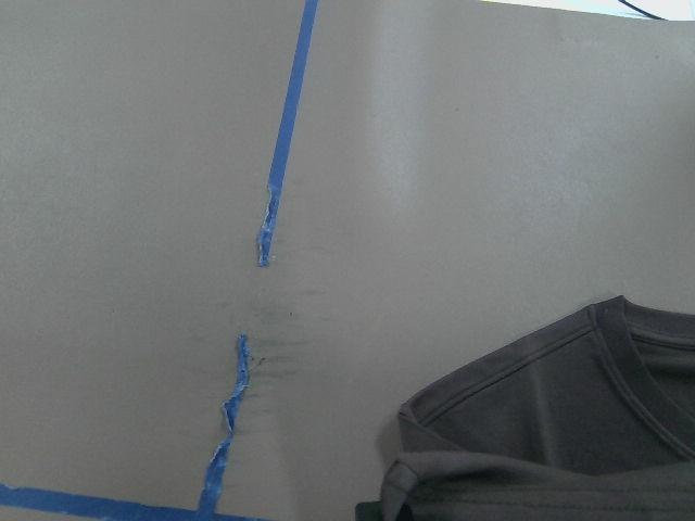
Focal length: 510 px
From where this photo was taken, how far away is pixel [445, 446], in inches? Approximately 11.0 inches.
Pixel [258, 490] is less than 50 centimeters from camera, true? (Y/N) Y
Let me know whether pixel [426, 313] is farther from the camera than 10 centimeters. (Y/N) Y
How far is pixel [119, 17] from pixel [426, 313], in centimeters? Around 33.4 centimeters, point to point.
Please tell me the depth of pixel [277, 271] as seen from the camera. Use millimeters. Around 318 millimeters.
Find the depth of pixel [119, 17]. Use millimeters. Its depth is about 400 millimeters.
